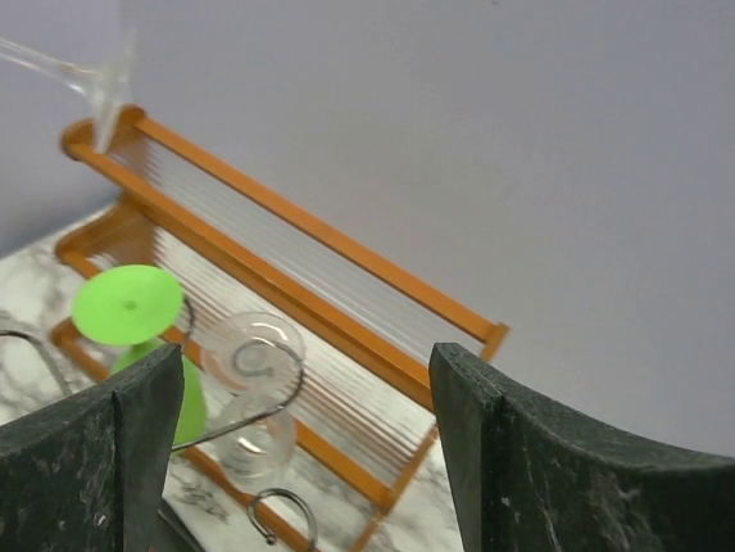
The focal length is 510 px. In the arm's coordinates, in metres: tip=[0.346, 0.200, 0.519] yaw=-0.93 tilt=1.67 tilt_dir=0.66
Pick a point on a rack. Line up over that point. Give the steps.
Rack: at (241, 248)
Going straight down, the gripper lands: below the picture
Offset right in the picture ≈ -0.037 m
Offset up in the picture ≈ 0.272 m
Picture right, in the arm's axes = (cos(yaw), sin(yaw)) = (cos(-0.93), sin(-0.93)) = (0.598, -0.802)
Picture up, in the arm's axes = (-sin(yaw), cos(yaw)) = (0.802, 0.598)
Move = offset right * picture right + offset up * picture up = -0.037 * (0.598, -0.802) + 0.272 * (0.802, 0.598) = (0.196, 0.192) m
New position = tip + move = (0.346, 0.200) + (0.196, 0.192) = (0.542, 0.392) m
Distance to move = sqrt(0.196^2 + 0.192^2) = 0.274 m
Lined up already (within 0.02 m)? 0.274 >= 0.02, so no
